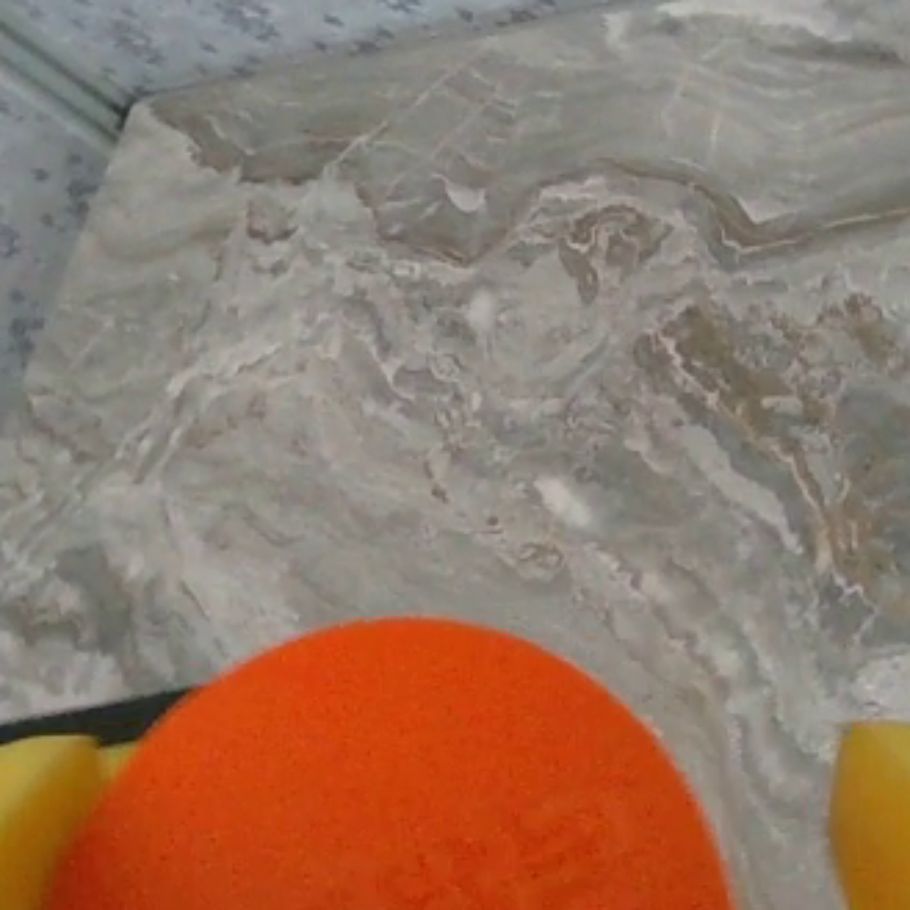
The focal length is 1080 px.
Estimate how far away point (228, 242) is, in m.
0.65
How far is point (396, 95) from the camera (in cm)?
61.8
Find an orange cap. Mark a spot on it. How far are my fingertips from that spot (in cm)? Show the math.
Where the fingertips would meet: at (469, 783), depth ≈ 9.3 cm
Orange cap: at (407, 828), depth ≈ 7.6 cm
Forward = object depth - fingertip depth = 7.6 - 9.3 = -1.7 cm
Right of the fingertips ≈ -0.5 cm
Down from the fingertips ≈ -0.3 cm
Total distance = √(forward² + right² + down²) = √((-1.7)² + (-0.5)² + (-0.3)²) = 1.8 cm
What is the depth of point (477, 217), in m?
0.54
